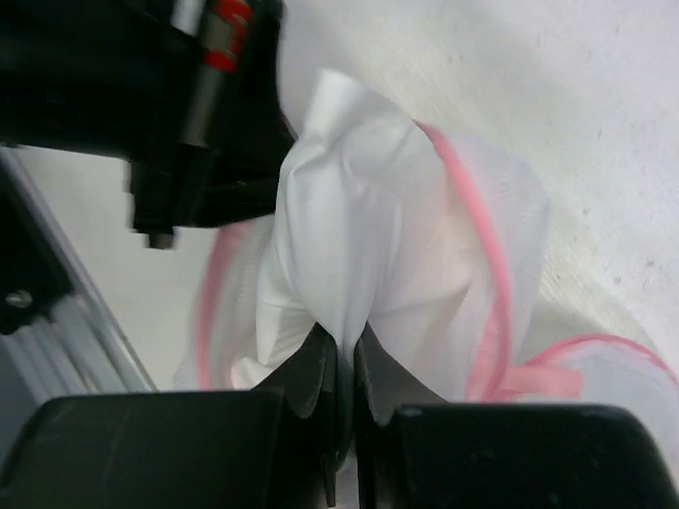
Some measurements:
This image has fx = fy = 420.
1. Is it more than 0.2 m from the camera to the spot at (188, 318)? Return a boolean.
True
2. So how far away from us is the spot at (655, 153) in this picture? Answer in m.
Around 0.226 m
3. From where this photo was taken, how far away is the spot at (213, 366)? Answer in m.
Around 0.278 m
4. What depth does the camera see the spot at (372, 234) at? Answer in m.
Around 0.129 m
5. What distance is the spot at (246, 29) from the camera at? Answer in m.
Around 0.119 m
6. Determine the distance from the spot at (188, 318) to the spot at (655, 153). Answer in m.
Around 0.304 m
